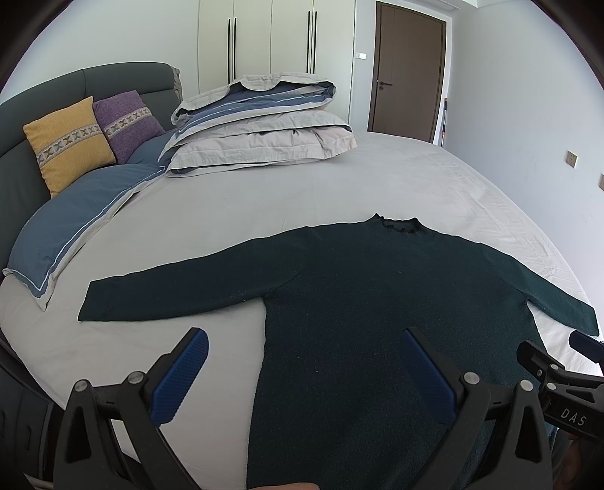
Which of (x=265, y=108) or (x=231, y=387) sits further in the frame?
(x=265, y=108)

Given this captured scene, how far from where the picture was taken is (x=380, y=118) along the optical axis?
227.7 centimetres

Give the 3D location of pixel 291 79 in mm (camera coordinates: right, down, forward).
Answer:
(-42, -661, 649)

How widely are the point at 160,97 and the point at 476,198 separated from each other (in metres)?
1.89

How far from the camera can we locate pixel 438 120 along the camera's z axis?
2110 millimetres

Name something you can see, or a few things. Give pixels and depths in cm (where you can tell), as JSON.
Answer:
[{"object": "blue pillow", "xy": [76, 226]}, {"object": "yellow cushion", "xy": [67, 143]}, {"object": "dark green long-sleeved sweater", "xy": [362, 301], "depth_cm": 29.9}, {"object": "folded duvet", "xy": [261, 124], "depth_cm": 68.9}, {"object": "bed sheet", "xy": [302, 196], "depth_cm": 55.0}, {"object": "purple cushion", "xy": [128, 124], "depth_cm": 73.1}]

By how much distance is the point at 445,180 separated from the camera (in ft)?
2.32

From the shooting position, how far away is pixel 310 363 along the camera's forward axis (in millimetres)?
237

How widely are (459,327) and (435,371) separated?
0.862ft

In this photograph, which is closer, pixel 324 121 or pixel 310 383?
pixel 310 383

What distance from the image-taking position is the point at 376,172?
700 mm

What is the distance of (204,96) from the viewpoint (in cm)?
72.3

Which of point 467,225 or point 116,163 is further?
point 116,163

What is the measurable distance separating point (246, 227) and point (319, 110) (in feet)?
1.80

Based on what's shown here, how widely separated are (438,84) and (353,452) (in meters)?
3.25

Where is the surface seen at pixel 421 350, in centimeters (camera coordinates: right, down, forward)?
(5.1, 3.9, 8.5)

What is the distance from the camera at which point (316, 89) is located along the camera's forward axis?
671mm

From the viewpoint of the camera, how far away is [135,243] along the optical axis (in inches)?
16.25
